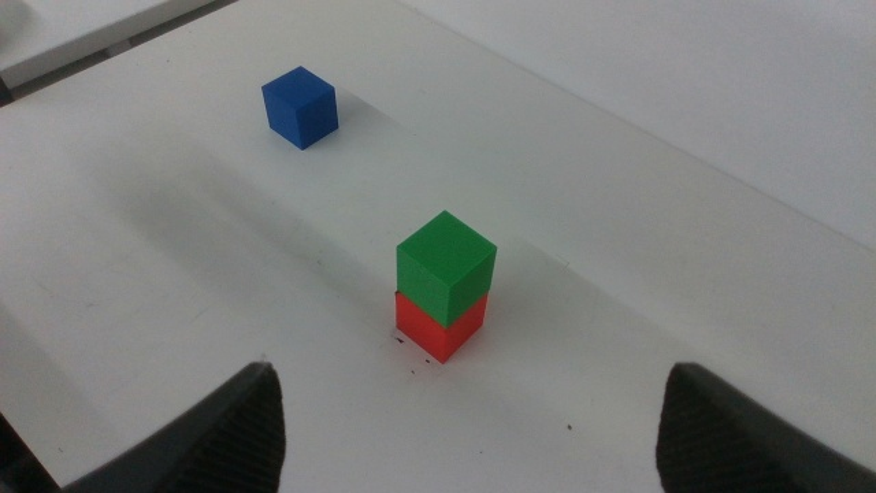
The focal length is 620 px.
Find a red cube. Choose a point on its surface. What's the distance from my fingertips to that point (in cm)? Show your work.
Where the fingertips would meet: at (467, 416), depth ≈ 11.9 cm
Red cube: at (441, 330), depth ≈ 44.9 cm
Ahead = object depth - fingertip depth = 44.9 - 11.9 = 33.0 cm
Right of the fingertips ≈ 0.2 cm
Down from the fingertips ≈ 2.7 cm
Distance = sqrt(ahead^2 + right^2 + down^2) = sqrt(33.0^2 + 0.2^2 + 2.7^2) = 33.1 cm
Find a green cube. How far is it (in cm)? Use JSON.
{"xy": [445, 264], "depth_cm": 40.8}
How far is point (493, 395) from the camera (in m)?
0.474
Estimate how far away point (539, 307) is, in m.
0.531
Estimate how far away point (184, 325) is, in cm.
49.7
